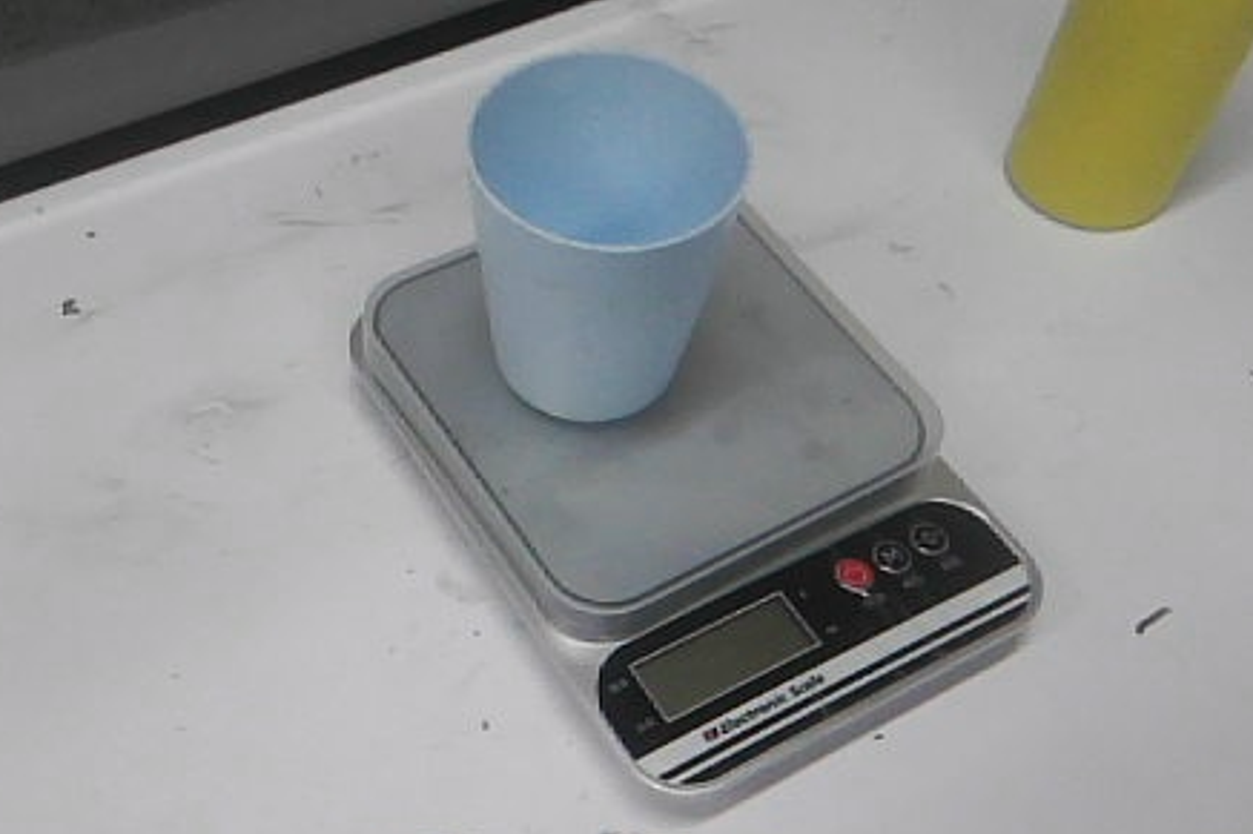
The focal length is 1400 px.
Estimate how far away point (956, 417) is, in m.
0.486
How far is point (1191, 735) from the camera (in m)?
0.424
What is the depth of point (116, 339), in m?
0.483
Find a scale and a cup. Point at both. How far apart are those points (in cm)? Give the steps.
Scale: at (755, 568), depth ≈ 41.8 cm
Cup: at (606, 156), depth ≈ 40.7 cm
Gap across the image ≈ 12.7 cm
Depth gap = 41.8 - 40.7 = 1.1 cm
Total distance = √(gap across the image² + depth gap²) = √(12.7² + 1.1²) = 12.7 cm
